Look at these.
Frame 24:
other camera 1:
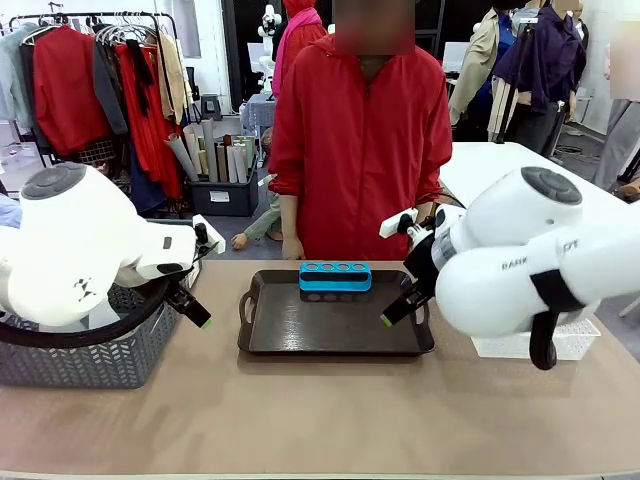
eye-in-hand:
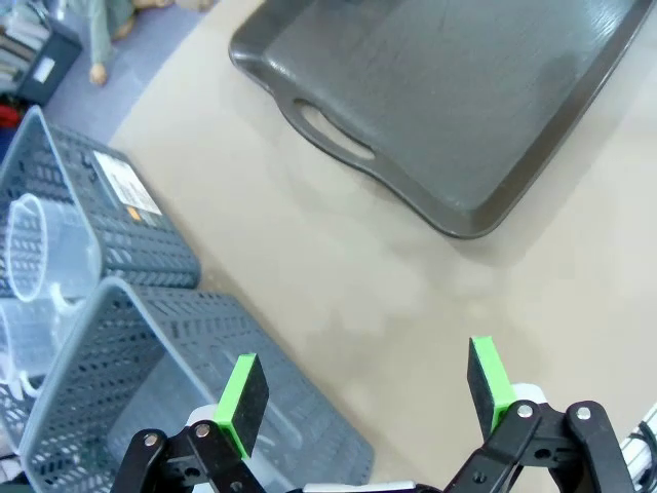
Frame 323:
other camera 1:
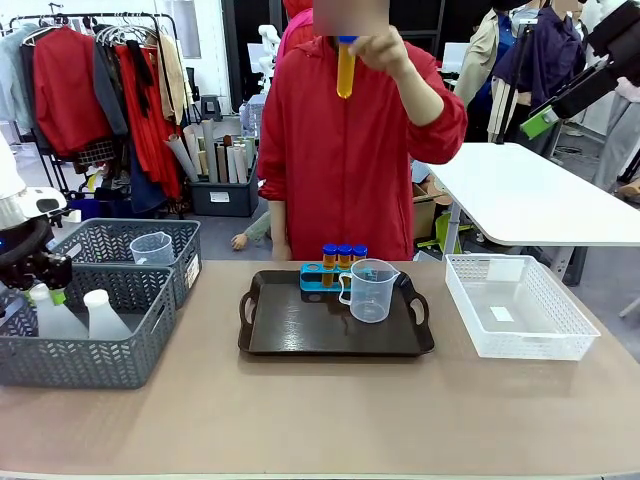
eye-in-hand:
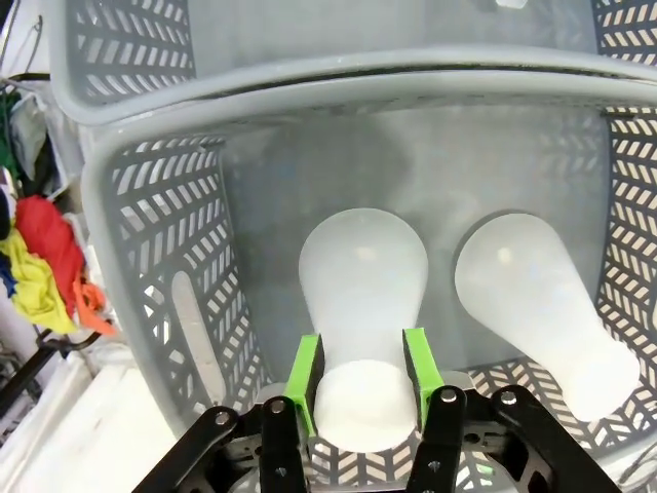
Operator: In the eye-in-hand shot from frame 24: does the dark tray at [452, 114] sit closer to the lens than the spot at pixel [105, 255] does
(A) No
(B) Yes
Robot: (A)
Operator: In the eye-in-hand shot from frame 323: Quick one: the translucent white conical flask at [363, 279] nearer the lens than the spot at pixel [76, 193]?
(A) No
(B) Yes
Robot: (B)
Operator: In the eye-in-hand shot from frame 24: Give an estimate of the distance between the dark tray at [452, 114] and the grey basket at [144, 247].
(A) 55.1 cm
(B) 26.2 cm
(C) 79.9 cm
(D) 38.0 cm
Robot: (B)
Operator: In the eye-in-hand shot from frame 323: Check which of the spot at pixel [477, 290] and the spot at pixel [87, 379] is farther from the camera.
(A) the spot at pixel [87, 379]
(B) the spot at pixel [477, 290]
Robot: (A)
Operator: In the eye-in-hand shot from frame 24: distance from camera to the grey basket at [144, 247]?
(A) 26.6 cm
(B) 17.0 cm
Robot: (A)
